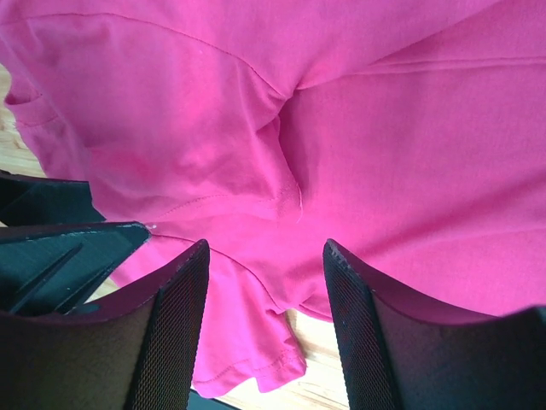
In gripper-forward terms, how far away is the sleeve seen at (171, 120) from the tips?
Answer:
It's 10.1 cm.
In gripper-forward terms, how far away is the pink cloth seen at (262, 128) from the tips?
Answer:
It's 6.6 cm.
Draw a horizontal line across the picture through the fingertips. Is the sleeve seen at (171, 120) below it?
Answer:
No.
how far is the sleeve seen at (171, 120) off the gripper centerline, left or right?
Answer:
Best guess: 6.3 cm to the left.
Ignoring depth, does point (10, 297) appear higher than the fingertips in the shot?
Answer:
No.
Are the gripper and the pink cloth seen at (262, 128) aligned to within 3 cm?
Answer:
yes
